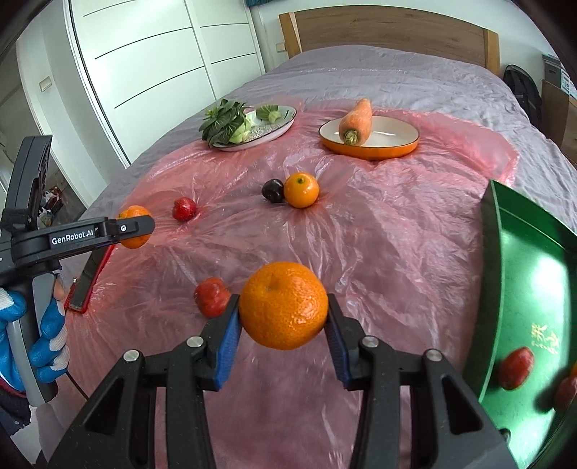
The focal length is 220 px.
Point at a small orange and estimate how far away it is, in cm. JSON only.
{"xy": [283, 303], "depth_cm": 9.1}
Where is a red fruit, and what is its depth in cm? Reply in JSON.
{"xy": [211, 293], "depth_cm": 17.3}
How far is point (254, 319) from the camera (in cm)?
9.3
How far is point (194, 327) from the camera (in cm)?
17.3
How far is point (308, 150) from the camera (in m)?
0.313
